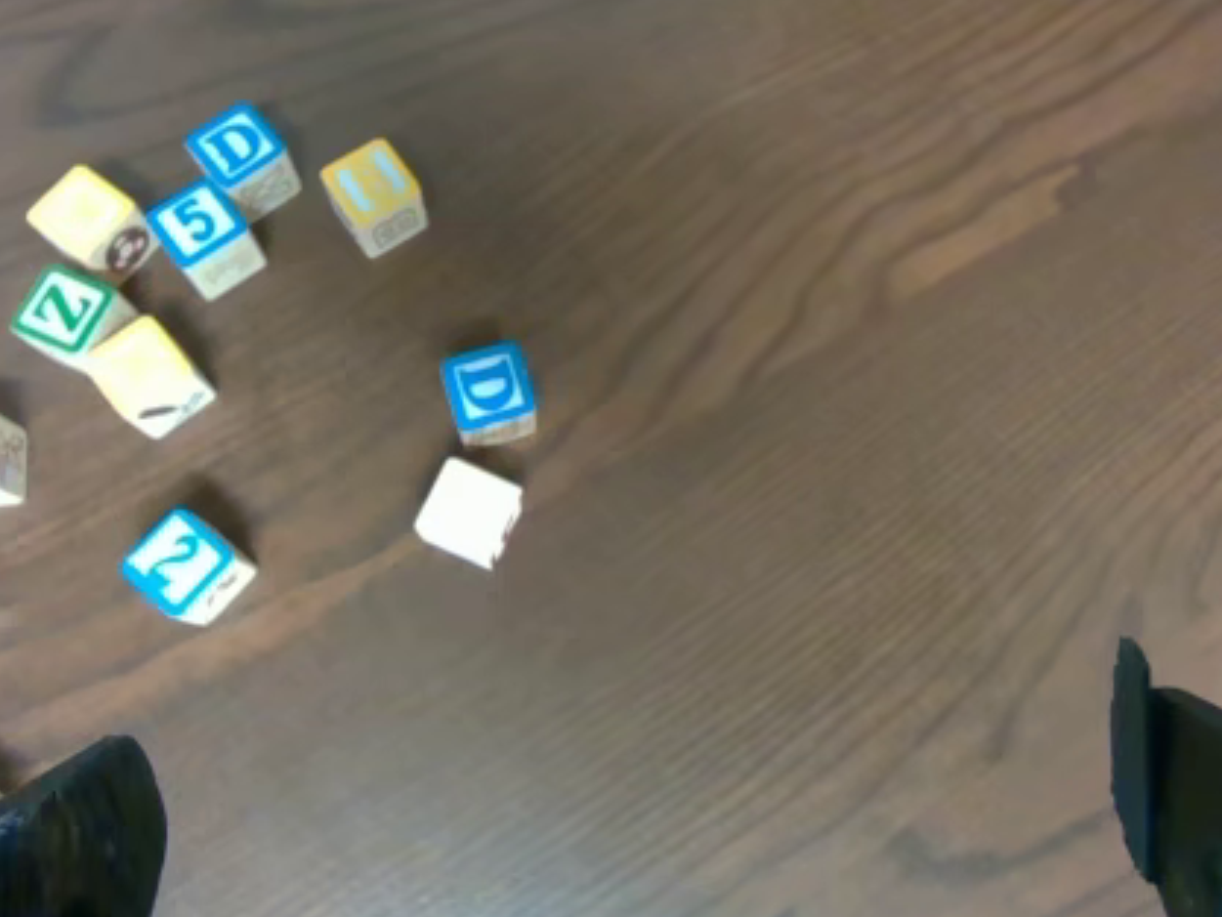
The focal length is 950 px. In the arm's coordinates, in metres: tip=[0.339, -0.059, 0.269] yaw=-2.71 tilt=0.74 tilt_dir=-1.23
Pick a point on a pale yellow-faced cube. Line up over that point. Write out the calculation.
Pale yellow-faced cube: pixel (376, 197)
Going straight down, the gripper lands at: (561, 774)
Error right in the picture ≈ -0.083 m
Error up in the picture ≈ 0.224 m
Picture right, in the arm's axes = (cos(yaw), sin(yaw)) = (cos(-2.71), sin(-2.71)) = (-0.908, -0.418)
Picture up, in the arm's axes = (-sin(yaw), cos(yaw)) = (0.418, -0.908)
Move = error right × picture right + error up × picture up = -0.083 × (-0.908, -0.418) + 0.224 × (0.418, -0.908) = (0.169, -0.169) m
Target = tip + move = (0.339, -0.059) + (0.169, -0.169) = (0.508, -0.228) m
Length of the move = √(0.169² + (-0.169)²) = 0.239 m
Lined up before moving (within 0.02 m)? 0.239 ≥ 0.02, so no
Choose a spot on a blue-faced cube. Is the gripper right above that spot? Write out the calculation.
Blue-faced cube: pixel (189, 569)
Going straight down, the gripper lands at: (561, 774)
Error right in the picture ≈ -0.138 m
Error up in the picture ≈ 0.069 m
Picture right, in the arm's axes = (cos(yaw), sin(yaw)) = (cos(-2.71), sin(-2.71)) = (-0.908, -0.418)
Picture up, in the arm's axes = (-sin(yaw), cos(yaw)) = (0.418, -0.908)
Move = error right × picture right + error up × picture up = -0.138 × (-0.908, -0.418) + 0.069 × (0.418, -0.908) = (0.154, -0.005) m
Target = tip + move = (0.339, -0.059) + (0.154, -0.005) = (0.493, -0.064) m
Length of the move = √(0.154² + (-0.005)²) = 0.154 m
Lined up (within 0.02 m)? 0.154 ≥ 0.02, so no
